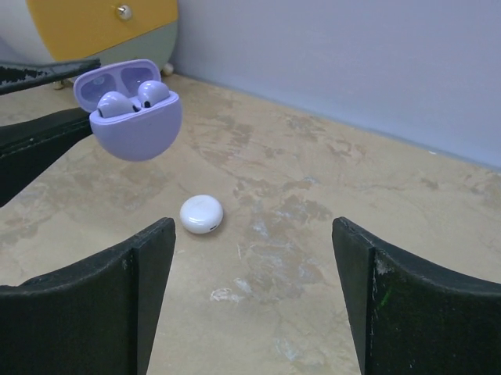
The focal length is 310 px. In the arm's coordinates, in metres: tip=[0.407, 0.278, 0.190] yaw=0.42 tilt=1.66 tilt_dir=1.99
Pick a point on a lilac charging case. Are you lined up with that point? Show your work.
Lilac charging case: pixel (134, 117)
Spot straight below the gripper: (255, 342)
Offset right in the picture ≈ -0.058 m
Offset up in the picture ≈ 0.039 m
Picture right, in the arm's axes = (cos(yaw), sin(yaw)) = (cos(0.42), sin(0.42)) = (0.913, 0.408)
Picture up, in the arm's axes = (-sin(yaw), cos(yaw)) = (-0.408, 0.913)
Move = offset right × picture right + offset up × picture up = -0.058 × (0.913, 0.408) + 0.039 × (-0.408, 0.913) = (-0.069, 0.012) m
Goal = tip + move = (0.407, 0.278) + (-0.069, 0.012) = (0.338, 0.290) m
Distance to move = √((-0.069)² + 0.012²) = 0.070 m
Lined up (within 0.02 m)? 0.070 ≥ 0.02, so no
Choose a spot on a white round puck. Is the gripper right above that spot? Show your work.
White round puck: pixel (202, 213)
Spot straight below the gripper: (255, 342)
Offset right in the picture ≈ -0.059 m
Offset up in the picture ≈ 0.129 m
Picture right, in the arm's axes = (cos(yaw), sin(yaw)) = (cos(0.42), sin(0.42)) = (0.913, 0.408)
Picture up, in the arm's axes = (-sin(yaw), cos(yaw)) = (-0.408, 0.913)
Move = offset right × picture right + offset up × picture up = -0.059 × (0.913, 0.408) + 0.129 × (-0.408, 0.913) = (-0.106, 0.094) m
Goal = tip + move = (0.407, 0.278) + (-0.106, 0.094) = (0.301, 0.372) m
Distance to move = √((-0.106)² + 0.094²) = 0.142 m
Lined up (within 0.02 m)? 0.142 ≥ 0.02, so no
